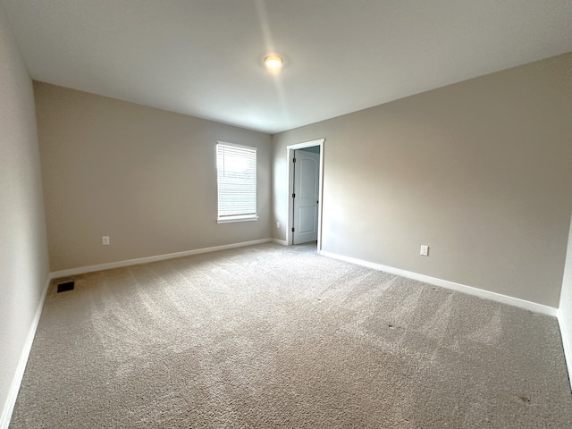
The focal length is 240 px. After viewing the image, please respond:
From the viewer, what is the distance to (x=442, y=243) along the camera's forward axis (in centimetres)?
287

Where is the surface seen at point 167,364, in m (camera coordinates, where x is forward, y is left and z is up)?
(1.56, 0.79, -0.99)

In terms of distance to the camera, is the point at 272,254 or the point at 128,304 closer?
the point at 128,304

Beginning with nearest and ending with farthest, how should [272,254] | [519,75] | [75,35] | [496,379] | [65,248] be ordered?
[496,379] < [75,35] < [519,75] < [65,248] < [272,254]

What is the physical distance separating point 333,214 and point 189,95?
279 cm

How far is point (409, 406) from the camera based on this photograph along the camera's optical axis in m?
1.27

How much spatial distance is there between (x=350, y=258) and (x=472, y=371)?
7.70 ft

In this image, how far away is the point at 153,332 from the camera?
6.27 feet

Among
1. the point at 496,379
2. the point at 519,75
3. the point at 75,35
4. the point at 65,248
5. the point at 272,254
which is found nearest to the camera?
the point at 496,379

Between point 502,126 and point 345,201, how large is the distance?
204 cm

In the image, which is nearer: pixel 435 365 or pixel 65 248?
pixel 435 365

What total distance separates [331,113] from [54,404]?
13.5 ft

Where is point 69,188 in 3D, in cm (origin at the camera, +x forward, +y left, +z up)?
(299, 276, 34)

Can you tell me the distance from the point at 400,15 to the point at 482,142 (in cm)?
168

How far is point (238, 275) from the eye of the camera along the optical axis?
3.19 meters

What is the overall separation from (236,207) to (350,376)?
370cm

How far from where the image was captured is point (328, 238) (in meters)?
4.19

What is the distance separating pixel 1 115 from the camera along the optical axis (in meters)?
1.40

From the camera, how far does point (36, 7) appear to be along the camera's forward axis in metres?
1.63

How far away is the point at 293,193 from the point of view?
4961 millimetres

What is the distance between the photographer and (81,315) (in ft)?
7.04

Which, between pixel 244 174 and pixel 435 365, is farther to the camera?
pixel 244 174

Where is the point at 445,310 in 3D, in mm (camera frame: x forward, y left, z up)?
(2316, -1571, -946)
